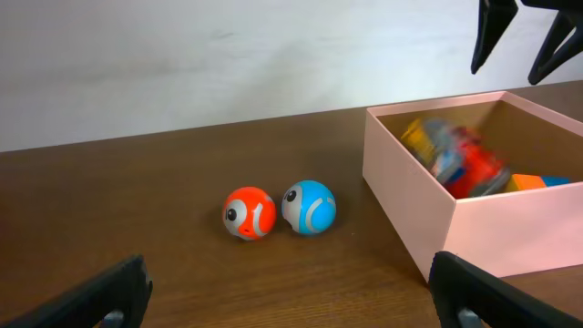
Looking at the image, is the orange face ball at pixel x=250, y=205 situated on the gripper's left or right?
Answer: Easy: left.
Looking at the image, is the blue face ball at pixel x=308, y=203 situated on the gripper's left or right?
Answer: Easy: right.
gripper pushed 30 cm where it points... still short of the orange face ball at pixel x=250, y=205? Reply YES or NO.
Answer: NO
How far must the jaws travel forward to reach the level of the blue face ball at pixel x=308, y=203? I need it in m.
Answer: Approx. 0.183 m.
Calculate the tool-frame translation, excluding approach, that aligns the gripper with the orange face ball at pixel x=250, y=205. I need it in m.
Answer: The gripper should go 0.044 m left and 0.099 m down.
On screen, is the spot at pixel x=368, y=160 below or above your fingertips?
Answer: The spot at pixel x=368, y=160 appears above the fingertips in the photo.
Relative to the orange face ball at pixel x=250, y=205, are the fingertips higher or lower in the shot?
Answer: In the shot, the fingertips appear lower than the orange face ball at pixel x=250, y=205.
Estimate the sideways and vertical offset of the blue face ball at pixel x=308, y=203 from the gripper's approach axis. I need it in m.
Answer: To center the blue face ball at pixel x=308, y=203 on the tool axis, the gripper moves 0.016 m right and 0.096 m down.
